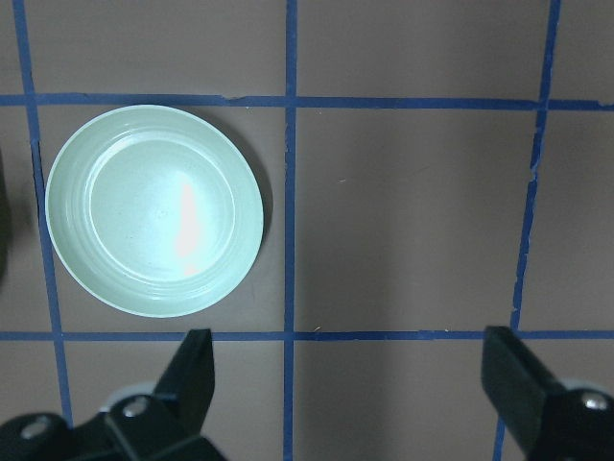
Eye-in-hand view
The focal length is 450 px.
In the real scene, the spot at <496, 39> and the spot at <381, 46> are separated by 11 centimetres, point to point.
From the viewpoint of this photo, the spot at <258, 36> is 41 centimetres away.
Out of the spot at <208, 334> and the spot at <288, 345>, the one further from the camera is the spot at <288, 345>.
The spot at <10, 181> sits 43 centimetres from the camera.
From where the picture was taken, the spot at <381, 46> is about 41 centimetres away.
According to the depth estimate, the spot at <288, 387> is 49 centimetres from the camera.
